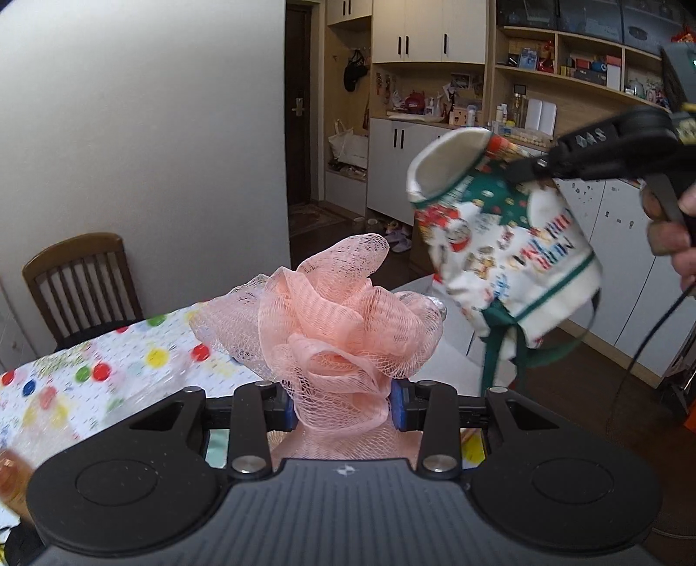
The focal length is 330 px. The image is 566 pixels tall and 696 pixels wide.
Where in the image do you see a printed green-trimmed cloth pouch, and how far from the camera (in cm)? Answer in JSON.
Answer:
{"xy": [505, 235], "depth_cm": 22.6}

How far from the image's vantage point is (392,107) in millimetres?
2413

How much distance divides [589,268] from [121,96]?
1264 mm

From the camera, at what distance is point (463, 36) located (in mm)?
1476

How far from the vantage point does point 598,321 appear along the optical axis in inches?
58.35

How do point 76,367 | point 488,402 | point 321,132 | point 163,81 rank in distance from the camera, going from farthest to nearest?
1. point 321,132
2. point 163,81
3. point 76,367
4. point 488,402

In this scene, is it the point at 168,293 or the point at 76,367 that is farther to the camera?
the point at 168,293

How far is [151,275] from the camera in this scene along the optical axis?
1.13 metres

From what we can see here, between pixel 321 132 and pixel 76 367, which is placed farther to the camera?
pixel 321 132

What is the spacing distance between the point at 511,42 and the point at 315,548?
7.834 feet

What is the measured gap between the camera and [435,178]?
9.35 inches

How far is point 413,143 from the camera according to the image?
2152 mm

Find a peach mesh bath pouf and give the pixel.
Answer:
(331, 322)

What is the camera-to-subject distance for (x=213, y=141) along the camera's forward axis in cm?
106.7

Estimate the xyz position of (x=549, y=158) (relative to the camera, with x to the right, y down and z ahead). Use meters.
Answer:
(0.136, -0.087, 0.173)

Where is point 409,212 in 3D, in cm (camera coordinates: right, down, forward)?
(49.6, -59.6, 244.0)

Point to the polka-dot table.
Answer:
[65,392]

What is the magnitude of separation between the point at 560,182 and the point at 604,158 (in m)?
1.74

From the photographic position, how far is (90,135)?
0.75 metres

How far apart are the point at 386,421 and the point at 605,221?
1.84 metres
